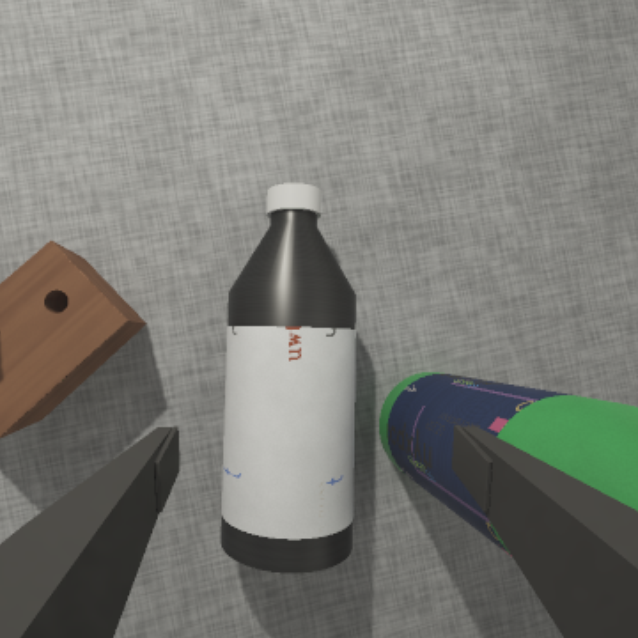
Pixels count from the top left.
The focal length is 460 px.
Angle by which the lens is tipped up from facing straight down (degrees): 12 deg
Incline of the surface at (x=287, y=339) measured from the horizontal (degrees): 10 deg
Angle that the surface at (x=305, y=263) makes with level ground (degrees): 31 deg
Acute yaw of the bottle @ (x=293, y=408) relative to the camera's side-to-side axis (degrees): 89 deg
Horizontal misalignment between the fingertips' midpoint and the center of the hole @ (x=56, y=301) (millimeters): 118 millimeters
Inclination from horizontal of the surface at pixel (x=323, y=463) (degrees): 21 deg
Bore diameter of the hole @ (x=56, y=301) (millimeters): 11 millimeters
